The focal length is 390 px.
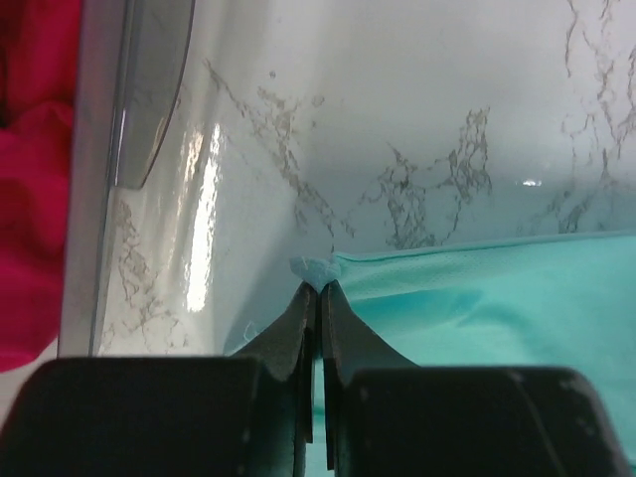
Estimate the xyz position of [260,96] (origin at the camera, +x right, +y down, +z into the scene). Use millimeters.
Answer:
(-31, -71, 193)

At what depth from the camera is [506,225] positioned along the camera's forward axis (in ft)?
0.762

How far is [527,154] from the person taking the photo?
0.712 ft

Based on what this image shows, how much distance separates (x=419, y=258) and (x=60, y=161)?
6.67 inches

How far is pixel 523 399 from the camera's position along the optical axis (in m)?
0.031

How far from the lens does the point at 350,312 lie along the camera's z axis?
11.0cm

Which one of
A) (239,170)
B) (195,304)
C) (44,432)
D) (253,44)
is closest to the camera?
(44,432)

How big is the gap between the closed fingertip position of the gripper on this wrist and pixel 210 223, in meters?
0.094

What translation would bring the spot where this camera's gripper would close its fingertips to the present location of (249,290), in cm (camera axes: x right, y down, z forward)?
(-4.2, 1.2, 8.4)

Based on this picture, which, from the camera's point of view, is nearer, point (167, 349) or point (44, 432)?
point (44, 432)

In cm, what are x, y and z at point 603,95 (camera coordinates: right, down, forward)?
(15.2, -7.8, 20.8)

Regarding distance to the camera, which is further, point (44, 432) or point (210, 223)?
point (210, 223)

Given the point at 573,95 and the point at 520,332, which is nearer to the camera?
the point at 573,95

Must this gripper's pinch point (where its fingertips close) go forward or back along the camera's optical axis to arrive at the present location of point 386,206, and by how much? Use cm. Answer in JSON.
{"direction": "forward", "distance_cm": 7.2}

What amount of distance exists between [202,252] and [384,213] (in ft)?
0.348

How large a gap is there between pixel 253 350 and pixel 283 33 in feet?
0.520

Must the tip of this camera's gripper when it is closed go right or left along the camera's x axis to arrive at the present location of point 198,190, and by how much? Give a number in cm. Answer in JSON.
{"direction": "left", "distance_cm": 6.5}

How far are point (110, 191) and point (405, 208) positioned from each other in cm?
16.0

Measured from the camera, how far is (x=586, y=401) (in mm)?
32

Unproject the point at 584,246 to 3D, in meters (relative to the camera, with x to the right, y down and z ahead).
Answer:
(0.155, 0.004, 0.228)

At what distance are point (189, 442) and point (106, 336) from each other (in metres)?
0.244

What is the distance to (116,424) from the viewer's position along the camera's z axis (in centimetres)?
3.0

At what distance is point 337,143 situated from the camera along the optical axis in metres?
0.205

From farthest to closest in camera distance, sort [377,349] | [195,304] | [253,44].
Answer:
[195,304] → [253,44] → [377,349]

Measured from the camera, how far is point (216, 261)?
0.224 metres

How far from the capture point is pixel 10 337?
15.7 centimetres

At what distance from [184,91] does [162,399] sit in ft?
0.616
